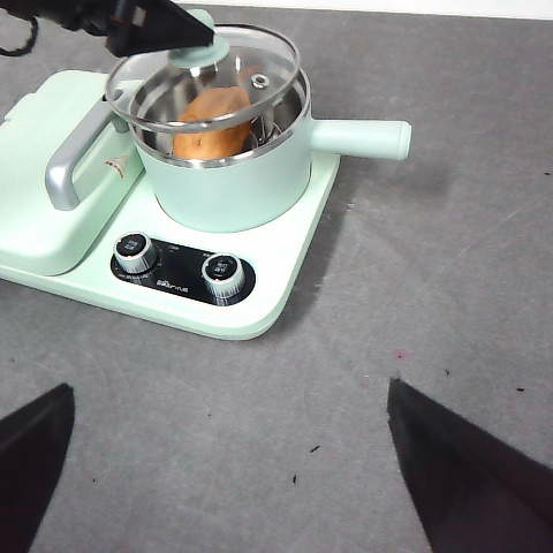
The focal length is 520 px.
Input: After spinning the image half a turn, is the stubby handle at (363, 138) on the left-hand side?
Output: yes
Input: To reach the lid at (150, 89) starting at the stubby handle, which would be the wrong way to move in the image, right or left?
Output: right
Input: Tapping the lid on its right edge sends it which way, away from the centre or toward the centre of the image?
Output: away from the centre
